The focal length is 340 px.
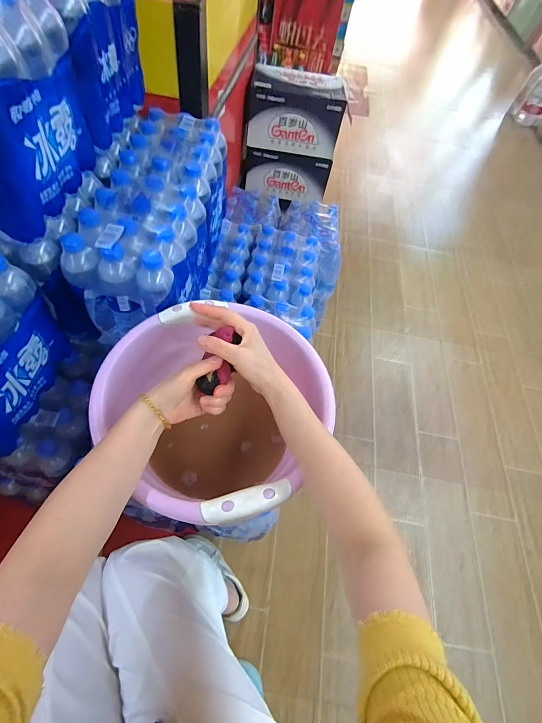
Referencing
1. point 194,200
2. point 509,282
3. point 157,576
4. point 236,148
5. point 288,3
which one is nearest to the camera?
point 157,576

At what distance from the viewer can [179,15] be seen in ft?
2.195

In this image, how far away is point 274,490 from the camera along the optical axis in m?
0.426

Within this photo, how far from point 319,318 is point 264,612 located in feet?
3.127

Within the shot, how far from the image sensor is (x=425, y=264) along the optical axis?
5.688ft

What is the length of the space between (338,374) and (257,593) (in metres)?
0.780

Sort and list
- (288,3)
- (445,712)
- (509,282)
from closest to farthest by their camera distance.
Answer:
(445,712), (509,282), (288,3)

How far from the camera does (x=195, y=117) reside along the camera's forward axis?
765mm

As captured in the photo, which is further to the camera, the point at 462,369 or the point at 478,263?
the point at 478,263

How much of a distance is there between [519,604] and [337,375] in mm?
851

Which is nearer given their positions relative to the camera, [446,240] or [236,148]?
[236,148]

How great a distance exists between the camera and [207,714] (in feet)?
1.323

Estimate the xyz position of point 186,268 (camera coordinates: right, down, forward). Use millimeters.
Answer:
(-154, -163, 614)

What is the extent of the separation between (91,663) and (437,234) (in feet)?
6.977

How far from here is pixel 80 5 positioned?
497mm

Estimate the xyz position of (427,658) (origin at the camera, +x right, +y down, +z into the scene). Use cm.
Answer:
(11.5, 22.1, 24.9)

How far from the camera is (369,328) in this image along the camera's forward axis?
1.473 metres

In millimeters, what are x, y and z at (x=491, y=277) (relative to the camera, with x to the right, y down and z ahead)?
(1049, -393, 1736)

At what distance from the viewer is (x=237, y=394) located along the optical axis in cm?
61.2

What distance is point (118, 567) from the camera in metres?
0.488

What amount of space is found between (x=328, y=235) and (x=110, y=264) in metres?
0.783

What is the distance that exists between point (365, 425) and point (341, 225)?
111.6cm

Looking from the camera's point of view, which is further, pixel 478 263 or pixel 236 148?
pixel 478 263
